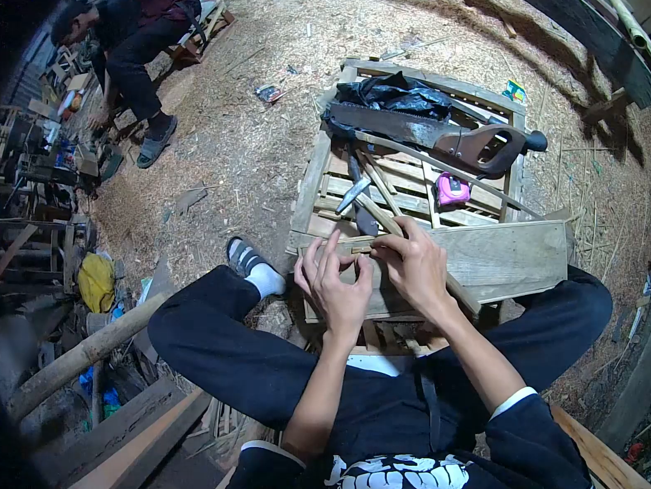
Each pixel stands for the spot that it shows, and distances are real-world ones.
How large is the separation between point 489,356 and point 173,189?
1.150 m

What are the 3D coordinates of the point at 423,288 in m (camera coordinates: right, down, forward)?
(0.126, 0.057, 0.310)

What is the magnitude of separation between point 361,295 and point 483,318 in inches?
25.00

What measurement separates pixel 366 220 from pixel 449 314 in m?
0.209

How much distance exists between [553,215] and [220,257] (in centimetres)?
121.3

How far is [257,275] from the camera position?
0.729 meters

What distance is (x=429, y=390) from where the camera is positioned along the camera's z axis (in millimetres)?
378

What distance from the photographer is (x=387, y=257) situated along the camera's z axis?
0.366 meters

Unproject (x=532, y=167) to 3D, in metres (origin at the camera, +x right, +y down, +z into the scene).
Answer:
(0.747, -0.295, 0.680)

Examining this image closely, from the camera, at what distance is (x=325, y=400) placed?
1.095 feet

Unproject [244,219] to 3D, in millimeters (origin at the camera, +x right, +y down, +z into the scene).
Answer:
(-291, -90, 882)

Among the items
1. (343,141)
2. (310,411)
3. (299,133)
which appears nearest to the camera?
(310,411)

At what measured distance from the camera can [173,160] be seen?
0.932 m

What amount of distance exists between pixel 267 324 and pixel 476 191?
0.725 meters

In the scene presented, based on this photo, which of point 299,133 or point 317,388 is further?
point 299,133

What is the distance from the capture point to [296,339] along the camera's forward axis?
2.588 ft

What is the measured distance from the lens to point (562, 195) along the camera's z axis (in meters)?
0.654

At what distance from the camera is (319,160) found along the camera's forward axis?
1.420 feet

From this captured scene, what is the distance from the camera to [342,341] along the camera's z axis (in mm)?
350

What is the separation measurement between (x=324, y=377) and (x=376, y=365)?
203 millimetres

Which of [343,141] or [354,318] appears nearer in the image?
[354,318]

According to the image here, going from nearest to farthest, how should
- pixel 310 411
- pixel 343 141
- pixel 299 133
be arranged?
pixel 310 411 < pixel 343 141 < pixel 299 133
